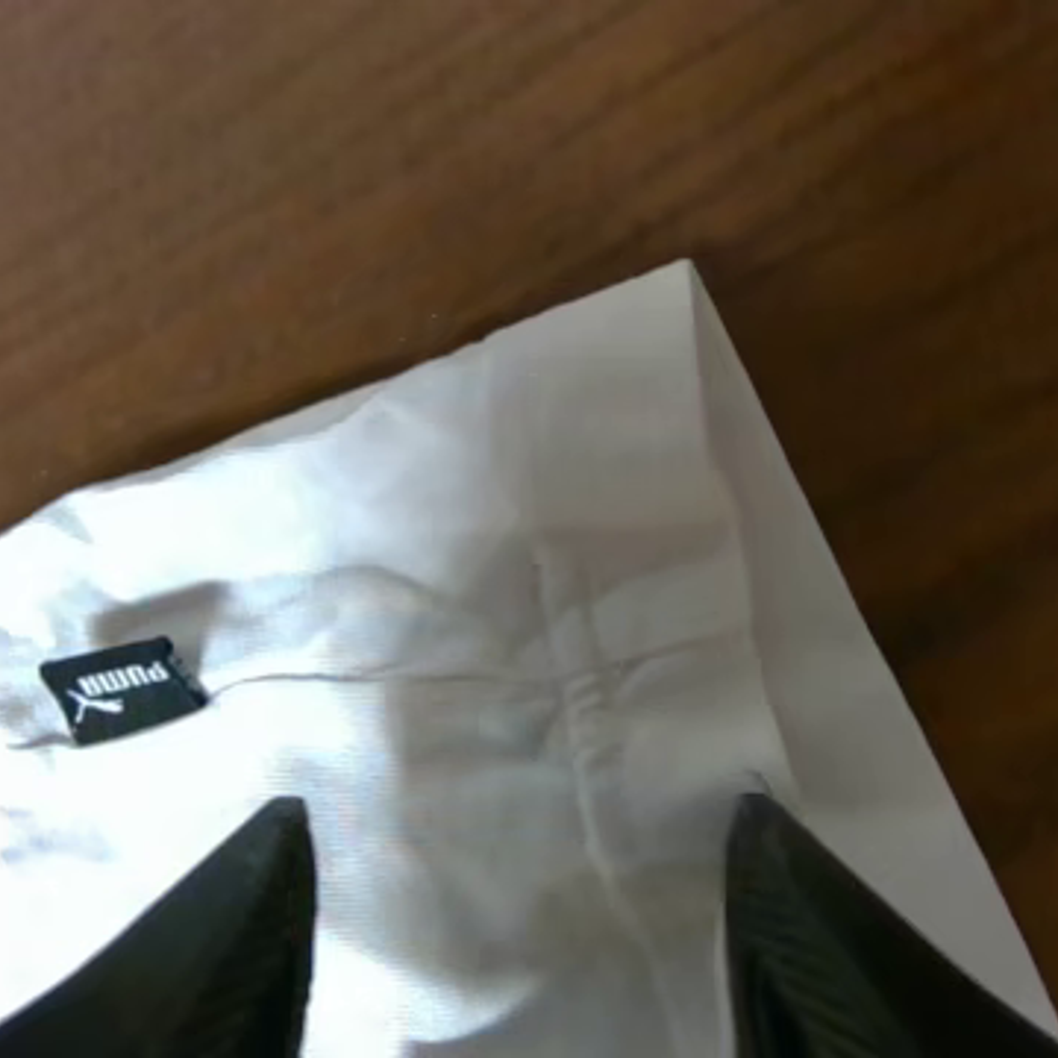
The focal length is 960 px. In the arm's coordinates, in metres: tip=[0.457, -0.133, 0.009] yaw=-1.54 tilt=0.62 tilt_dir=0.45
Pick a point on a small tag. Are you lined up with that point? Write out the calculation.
Small tag: at (124, 692)
Where the gripper would land, going straight down: (543, 853)
Offset right in the image ~ -0.050 m
Offset up in the image ~ 0.017 m
Image right, in the arm's axes = (cos(yaw), sin(yaw)) = (cos(-1.54), sin(-1.54)) = (0.031, -1.000)
Image up, in the arm's axes = (-sin(yaw), cos(yaw)) = (1.000, 0.031)
Move = offset right * image right + offset up * image up = -0.050 * (0.031, -1.000) + 0.017 * (1.000, 0.031) = (0.015, 0.051) m
New position = tip + move = (0.457, -0.133) + (0.015, 0.051) = (0.472, -0.082) m
Distance to move = sqrt(0.015**2 + 0.051**2) = 0.053 m
Lined up (within 0.02 m)? 0.053 >= 0.02, so no
